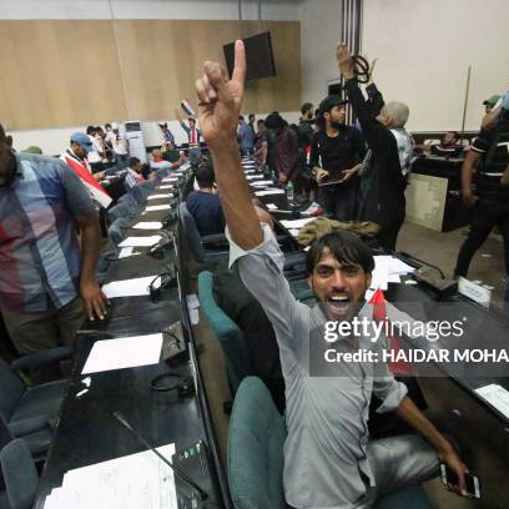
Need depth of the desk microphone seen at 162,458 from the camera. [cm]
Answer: I'd estimate 95.9 cm.
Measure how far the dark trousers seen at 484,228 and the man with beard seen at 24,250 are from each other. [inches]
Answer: Around 100.3 in.
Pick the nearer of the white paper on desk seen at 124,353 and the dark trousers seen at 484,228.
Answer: The white paper on desk, I think.
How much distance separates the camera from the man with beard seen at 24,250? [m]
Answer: Somewhere near 1.646 m.
